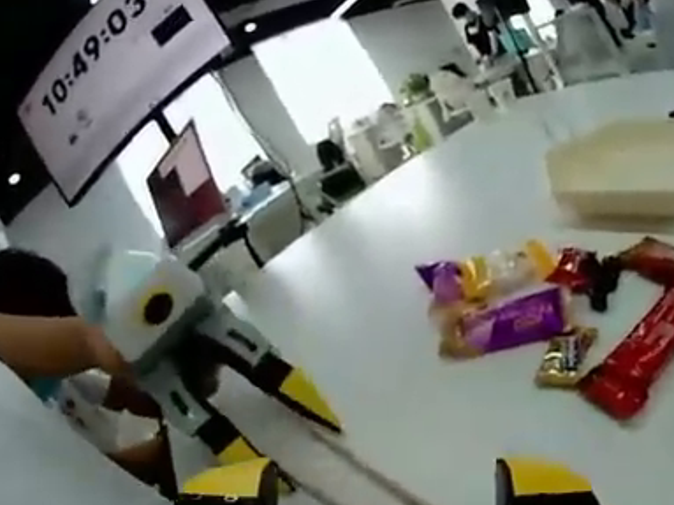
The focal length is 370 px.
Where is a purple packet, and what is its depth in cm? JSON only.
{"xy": [527, 319], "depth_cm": 21.1}
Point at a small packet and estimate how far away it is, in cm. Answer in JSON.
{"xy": [558, 372], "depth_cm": 17.7}
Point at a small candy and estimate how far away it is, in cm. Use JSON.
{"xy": [659, 261], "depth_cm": 18.9}
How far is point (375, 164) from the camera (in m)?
4.492
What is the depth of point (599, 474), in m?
0.127
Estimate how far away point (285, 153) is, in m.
4.431
